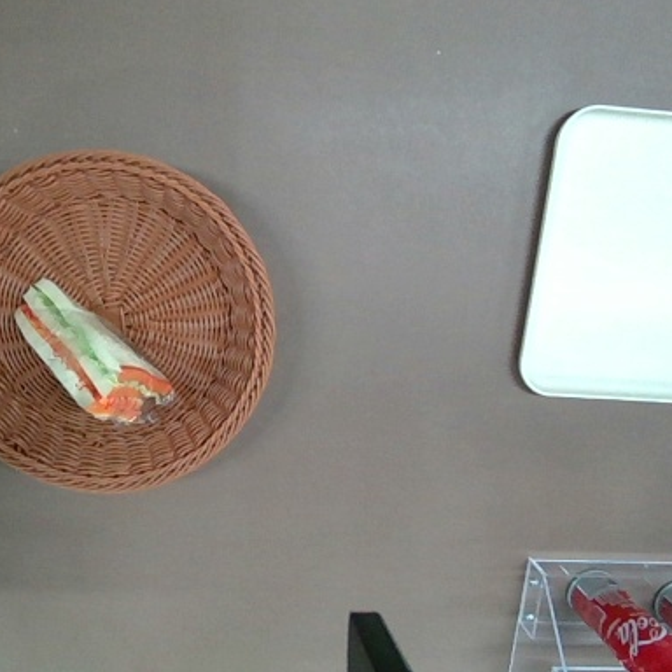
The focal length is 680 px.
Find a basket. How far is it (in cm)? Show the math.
Position in the image: (114, 226)
Opposite edges: (99, 151), (99, 490)
Size in pixels = 490 − 151 = 339 px
Actual size ≈ 28.9 cm
Distance = focal length × actual size / size in pixels = 680 × 28.9 / 339 = 58.0 cm
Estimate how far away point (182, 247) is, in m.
0.598
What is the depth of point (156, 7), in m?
0.567
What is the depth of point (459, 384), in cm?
65.3
